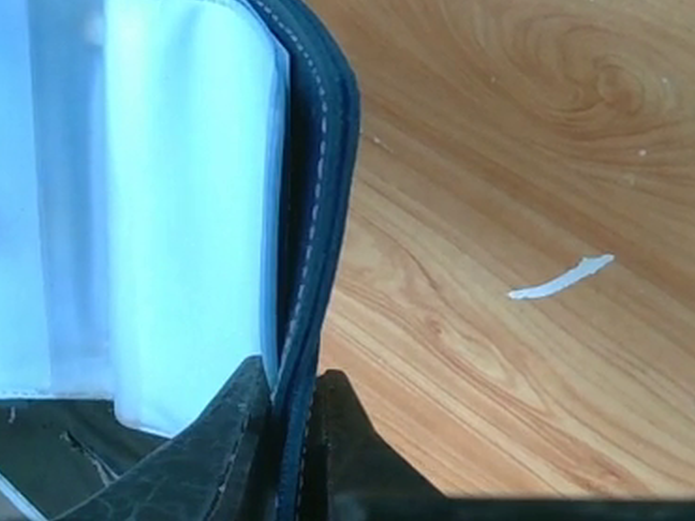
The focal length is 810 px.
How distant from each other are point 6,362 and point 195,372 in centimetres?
4.2

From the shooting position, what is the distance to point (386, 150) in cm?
26.1

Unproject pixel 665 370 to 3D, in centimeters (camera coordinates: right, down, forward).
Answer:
(9.0, 3.1, 22.9)

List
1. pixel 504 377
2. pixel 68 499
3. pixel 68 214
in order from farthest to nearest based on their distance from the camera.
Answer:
pixel 68 499
pixel 504 377
pixel 68 214

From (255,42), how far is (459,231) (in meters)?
0.142

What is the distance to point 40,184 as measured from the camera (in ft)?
0.468

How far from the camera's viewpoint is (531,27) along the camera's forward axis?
0.758ft

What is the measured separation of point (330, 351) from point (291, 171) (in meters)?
0.165

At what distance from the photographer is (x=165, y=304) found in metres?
0.151

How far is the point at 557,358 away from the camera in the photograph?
0.245m

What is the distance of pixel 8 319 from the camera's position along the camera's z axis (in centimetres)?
15.9

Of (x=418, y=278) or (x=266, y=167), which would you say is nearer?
(x=266, y=167)

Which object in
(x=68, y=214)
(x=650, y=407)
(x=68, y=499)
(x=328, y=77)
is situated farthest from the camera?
(x=68, y=499)

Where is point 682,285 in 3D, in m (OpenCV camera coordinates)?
(0.092, 0.007, 0.223)

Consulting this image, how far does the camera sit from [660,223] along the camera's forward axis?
0.223m

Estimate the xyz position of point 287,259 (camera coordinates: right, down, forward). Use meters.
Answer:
(-0.010, 0.000, 0.134)

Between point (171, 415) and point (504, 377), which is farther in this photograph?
point (504, 377)

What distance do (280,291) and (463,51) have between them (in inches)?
5.24

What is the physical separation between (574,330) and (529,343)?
1.5cm

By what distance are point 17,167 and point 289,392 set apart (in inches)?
2.60

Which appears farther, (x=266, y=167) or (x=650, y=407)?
(x=650, y=407)

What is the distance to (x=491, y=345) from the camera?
25.5 centimetres

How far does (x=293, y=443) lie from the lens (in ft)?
0.339
